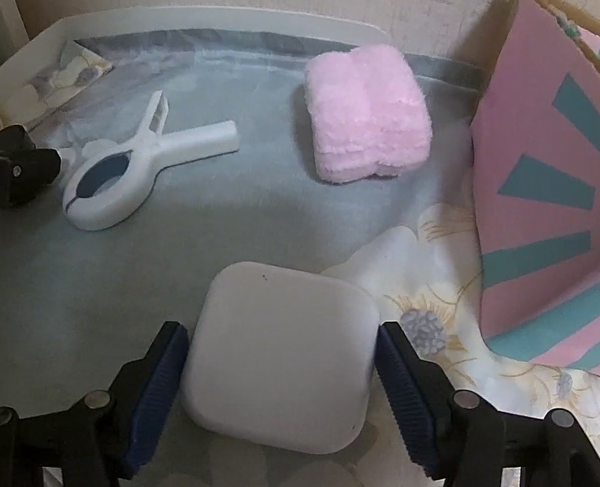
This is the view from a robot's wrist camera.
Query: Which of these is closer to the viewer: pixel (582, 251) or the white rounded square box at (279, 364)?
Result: Pixel (582, 251).
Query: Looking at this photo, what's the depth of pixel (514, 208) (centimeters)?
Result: Around 12.3 cm.
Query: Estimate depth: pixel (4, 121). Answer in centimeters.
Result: Around 18.0 cm.
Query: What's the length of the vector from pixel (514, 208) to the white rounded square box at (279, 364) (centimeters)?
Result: Around 10.6 cm.
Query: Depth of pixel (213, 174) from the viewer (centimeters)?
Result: Around 17.2 cm.
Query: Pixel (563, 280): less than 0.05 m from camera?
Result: No.
